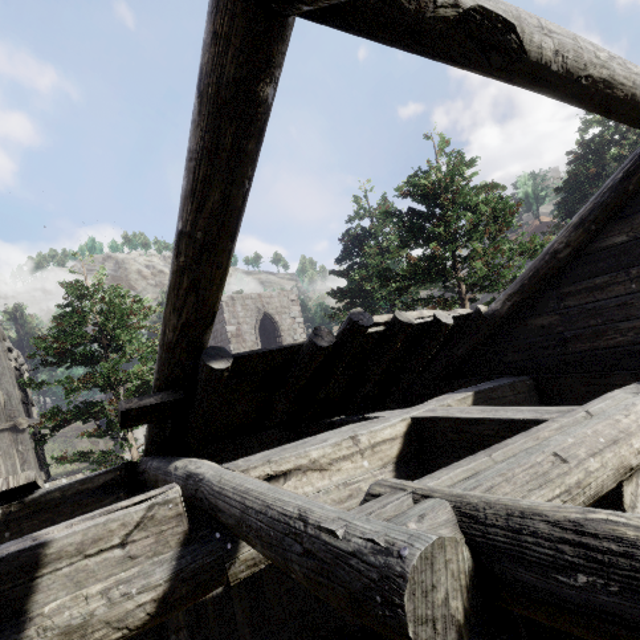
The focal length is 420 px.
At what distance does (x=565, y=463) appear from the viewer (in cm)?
222

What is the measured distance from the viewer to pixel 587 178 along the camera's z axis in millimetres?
18663

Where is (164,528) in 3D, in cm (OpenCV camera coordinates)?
(-113, 152, 296)

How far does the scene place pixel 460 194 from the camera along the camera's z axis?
12.0 meters

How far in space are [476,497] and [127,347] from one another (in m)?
14.6

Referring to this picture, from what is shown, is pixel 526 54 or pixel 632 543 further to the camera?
pixel 526 54

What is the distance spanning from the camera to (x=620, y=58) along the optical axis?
3.97 m

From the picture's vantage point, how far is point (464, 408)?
4.15 meters

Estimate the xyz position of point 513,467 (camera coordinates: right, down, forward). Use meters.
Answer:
(1.00, 0.76, 2.14)

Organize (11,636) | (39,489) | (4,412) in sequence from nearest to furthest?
(11,636) → (39,489) → (4,412)

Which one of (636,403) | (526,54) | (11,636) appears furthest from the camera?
(526,54)

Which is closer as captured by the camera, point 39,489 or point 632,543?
point 632,543

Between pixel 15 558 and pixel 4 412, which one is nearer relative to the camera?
pixel 15 558

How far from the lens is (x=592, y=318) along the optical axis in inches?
212

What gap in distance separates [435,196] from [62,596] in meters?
13.1

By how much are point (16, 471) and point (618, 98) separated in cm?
1427

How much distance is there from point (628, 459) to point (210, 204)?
10.3 feet

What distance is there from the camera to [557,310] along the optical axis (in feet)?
18.8

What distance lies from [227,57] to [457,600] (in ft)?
9.47

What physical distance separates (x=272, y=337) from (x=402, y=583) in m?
33.9

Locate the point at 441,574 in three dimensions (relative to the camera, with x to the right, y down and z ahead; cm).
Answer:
(44, 93, 147)

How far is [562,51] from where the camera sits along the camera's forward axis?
3526mm

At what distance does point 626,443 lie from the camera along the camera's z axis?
8.25ft
